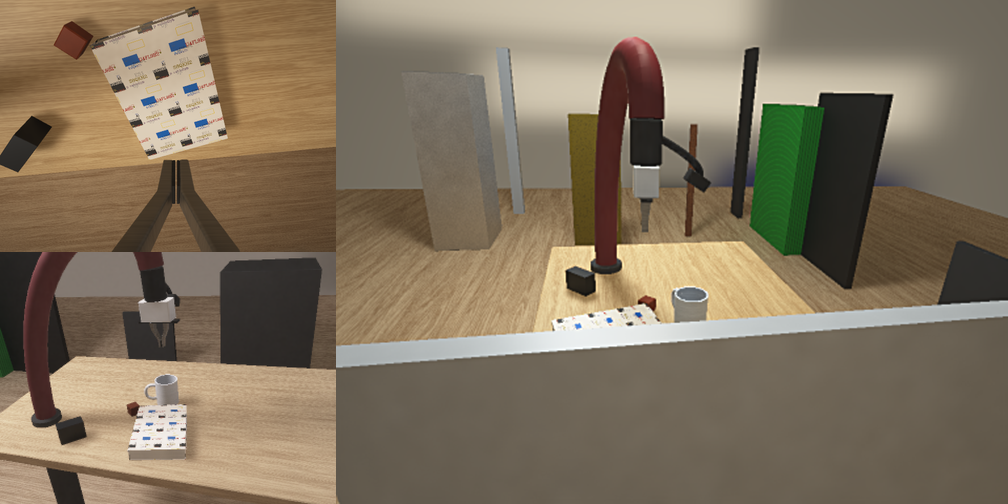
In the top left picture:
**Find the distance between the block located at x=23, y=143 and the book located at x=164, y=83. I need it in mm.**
Around 230 mm.

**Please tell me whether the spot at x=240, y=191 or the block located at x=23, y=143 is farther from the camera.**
I think the spot at x=240, y=191.

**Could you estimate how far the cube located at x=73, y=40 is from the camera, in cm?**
Looks like 27.7 cm.

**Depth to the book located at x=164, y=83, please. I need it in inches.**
About 12.2 in.

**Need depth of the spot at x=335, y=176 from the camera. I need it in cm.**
Roughly 155.1 cm from the viewpoint.

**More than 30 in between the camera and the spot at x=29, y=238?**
Yep.

